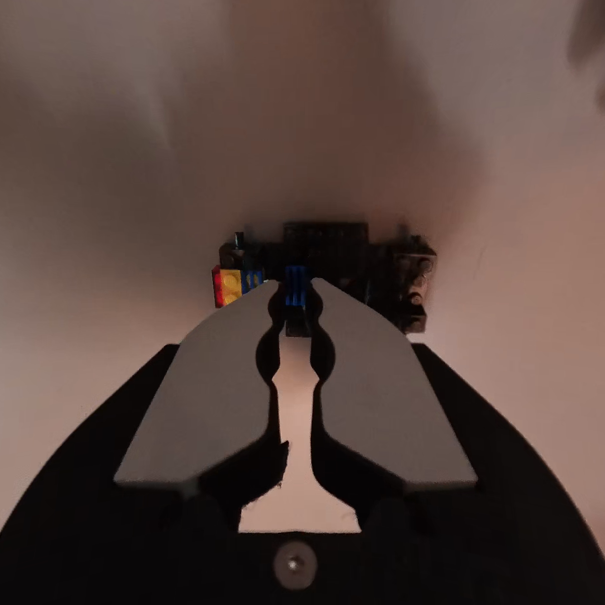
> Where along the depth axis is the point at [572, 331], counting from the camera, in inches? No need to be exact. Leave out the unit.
6
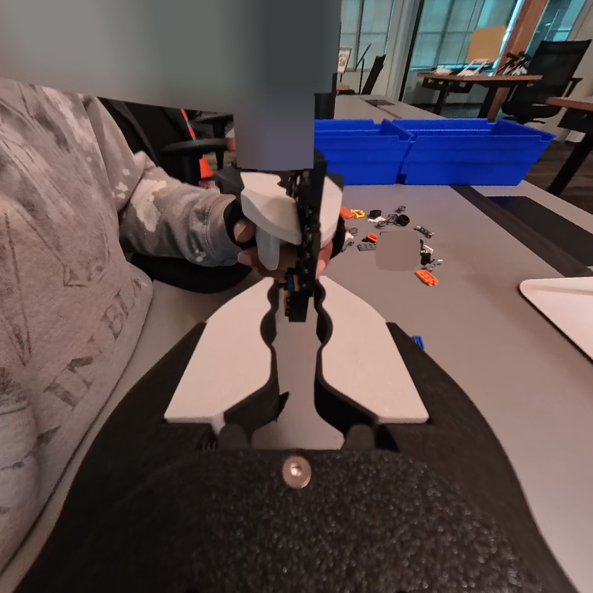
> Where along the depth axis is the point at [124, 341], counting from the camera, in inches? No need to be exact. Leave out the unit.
9
